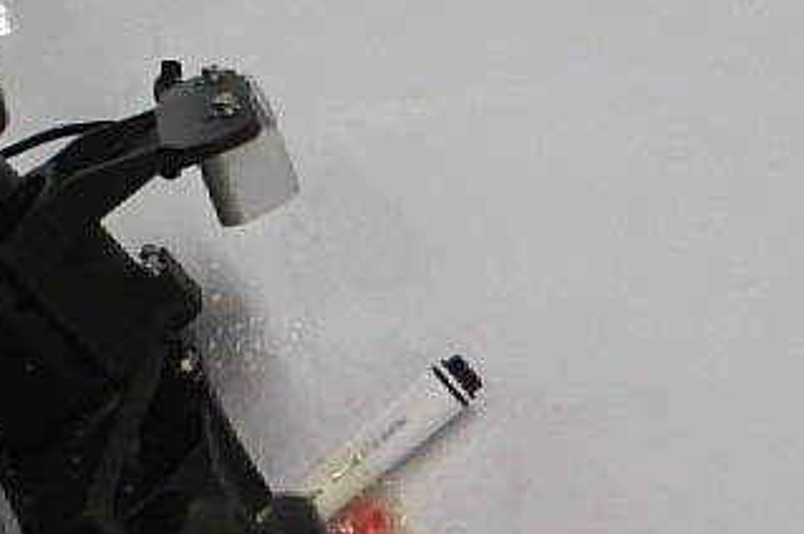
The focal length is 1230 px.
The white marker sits 38.3 cm from the camera.
